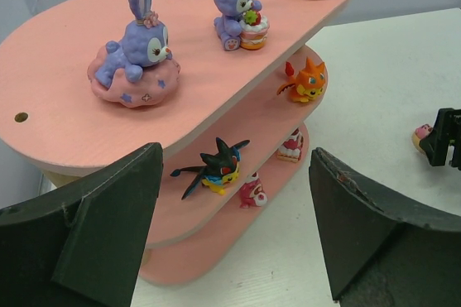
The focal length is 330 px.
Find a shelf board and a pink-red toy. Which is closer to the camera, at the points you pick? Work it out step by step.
Shelf board: pixel (265, 117), depth ≈ 43.0 cm
Pink-red toy: pixel (253, 196), depth ≈ 50.6 cm
Compare the depths: 43.0 < 50.6
Closer: shelf board
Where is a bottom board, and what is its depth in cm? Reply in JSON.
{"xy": [180, 262], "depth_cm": 47.1}
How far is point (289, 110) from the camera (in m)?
0.441
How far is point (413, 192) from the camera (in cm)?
57.9
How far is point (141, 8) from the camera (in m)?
0.187
